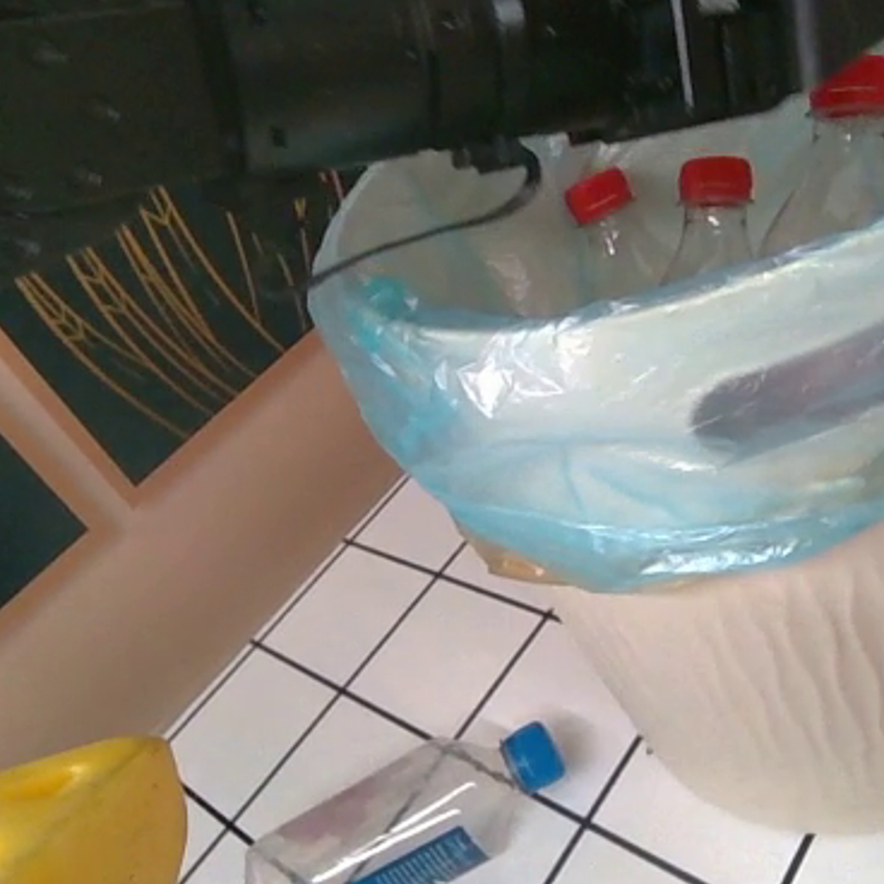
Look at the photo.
The along-axis distance from the fingertips to the bin at 827,637 works out to 7in.
The TCP must translate sideways to align with the bin at 827,637, by 4in right.
